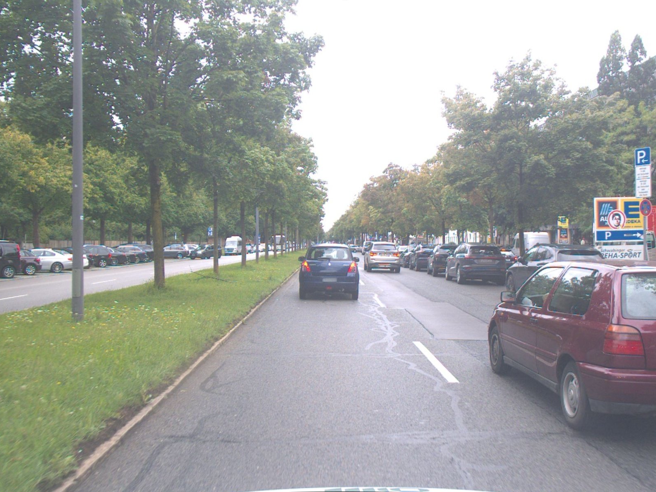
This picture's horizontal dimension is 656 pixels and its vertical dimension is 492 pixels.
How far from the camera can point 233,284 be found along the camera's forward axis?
21114 mm

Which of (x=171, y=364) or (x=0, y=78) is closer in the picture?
(x=171, y=364)

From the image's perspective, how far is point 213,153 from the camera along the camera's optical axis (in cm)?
2040

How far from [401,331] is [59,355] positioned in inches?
242

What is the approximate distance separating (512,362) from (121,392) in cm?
424

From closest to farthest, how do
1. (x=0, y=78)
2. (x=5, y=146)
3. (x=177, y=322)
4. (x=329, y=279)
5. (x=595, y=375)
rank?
(x=595, y=375) < (x=177, y=322) < (x=0, y=78) < (x=329, y=279) < (x=5, y=146)

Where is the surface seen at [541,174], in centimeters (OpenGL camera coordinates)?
(788, 252, -2426)

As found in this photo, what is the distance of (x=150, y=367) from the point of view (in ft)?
23.4

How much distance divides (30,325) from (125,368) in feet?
14.9

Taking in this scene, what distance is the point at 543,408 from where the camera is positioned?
626 cm

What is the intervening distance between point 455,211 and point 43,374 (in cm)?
4153

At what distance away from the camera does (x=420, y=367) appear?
8.45 meters

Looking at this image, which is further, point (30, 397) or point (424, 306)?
point (424, 306)

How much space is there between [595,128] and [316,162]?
2129 cm

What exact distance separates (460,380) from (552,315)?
1.58m

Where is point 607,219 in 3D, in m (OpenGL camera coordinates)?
(8.50, 0.76, -19.98)

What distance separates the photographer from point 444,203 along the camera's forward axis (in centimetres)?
3943

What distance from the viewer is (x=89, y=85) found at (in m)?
13.2

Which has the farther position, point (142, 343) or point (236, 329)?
point (236, 329)

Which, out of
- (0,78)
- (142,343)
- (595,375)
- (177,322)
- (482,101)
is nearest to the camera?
(595,375)

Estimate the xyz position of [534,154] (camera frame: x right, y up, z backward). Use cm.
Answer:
(777, 329, -2476)

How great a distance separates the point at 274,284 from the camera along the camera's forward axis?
844 inches

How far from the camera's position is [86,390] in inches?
227
